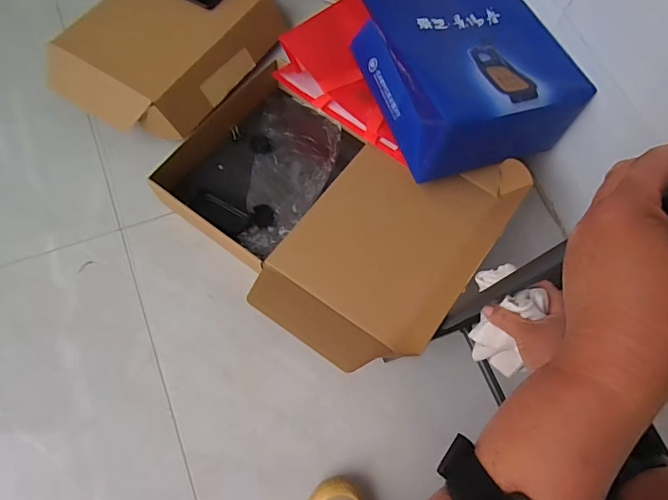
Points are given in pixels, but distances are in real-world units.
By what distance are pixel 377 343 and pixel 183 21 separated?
0.745 metres

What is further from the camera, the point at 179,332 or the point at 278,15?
the point at 278,15

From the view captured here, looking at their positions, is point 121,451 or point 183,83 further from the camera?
point 183,83

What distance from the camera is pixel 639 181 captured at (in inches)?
8.67

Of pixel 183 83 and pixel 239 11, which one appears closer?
pixel 183 83

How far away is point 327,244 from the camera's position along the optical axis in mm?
772

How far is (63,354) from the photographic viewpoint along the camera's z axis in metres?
0.736

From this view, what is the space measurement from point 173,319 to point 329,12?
1.999 feet

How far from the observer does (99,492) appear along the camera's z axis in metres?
0.678

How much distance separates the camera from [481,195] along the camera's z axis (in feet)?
2.574

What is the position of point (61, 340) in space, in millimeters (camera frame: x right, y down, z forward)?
(-436, 146, 748)

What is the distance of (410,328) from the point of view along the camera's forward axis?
689 mm

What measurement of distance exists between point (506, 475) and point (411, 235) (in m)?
0.604

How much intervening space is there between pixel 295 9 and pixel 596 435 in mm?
1062

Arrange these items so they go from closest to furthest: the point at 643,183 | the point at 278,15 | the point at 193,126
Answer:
the point at 643,183 < the point at 193,126 < the point at 278,15

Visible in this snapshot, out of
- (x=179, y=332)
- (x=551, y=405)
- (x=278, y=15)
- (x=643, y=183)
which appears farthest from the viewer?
(x=278, y=15)

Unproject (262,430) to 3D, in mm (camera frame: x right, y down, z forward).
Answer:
(-113, 288, 720)

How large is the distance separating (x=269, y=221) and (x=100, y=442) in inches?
17.39

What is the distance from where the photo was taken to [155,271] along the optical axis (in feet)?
2.701

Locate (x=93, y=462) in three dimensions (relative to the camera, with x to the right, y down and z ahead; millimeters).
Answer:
(-358, 318, 689)

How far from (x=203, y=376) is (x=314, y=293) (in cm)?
23.2

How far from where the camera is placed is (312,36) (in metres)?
0.817

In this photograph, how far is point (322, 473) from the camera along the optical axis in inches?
27.71
